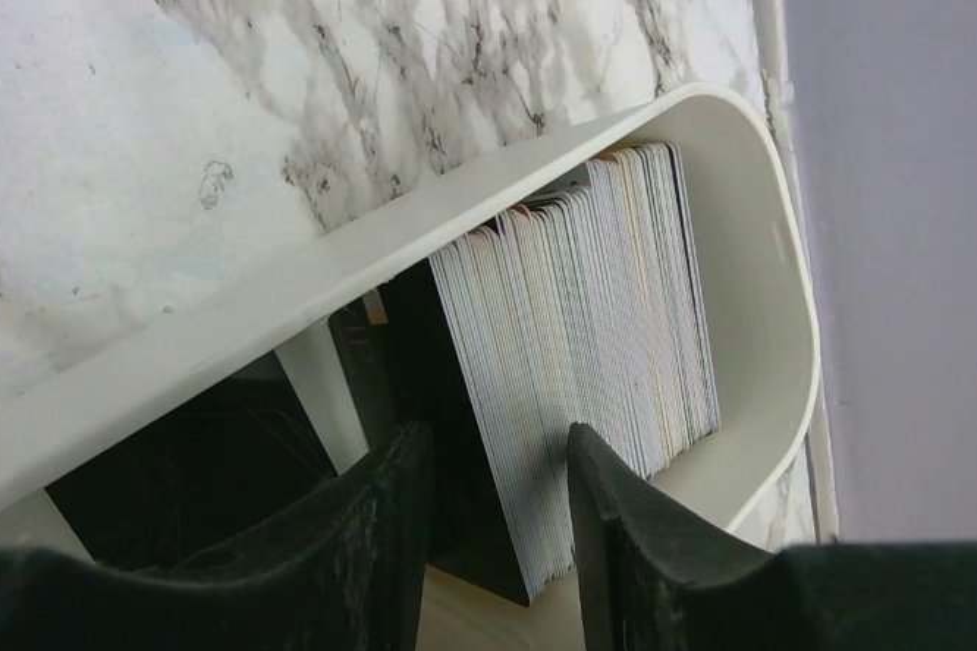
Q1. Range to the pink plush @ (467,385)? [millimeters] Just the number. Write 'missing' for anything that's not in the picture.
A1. missing

Q2. Give the pixel coordinates of a black card. Write 'missing' for anything that's not in the picture.
A2. (459,497)

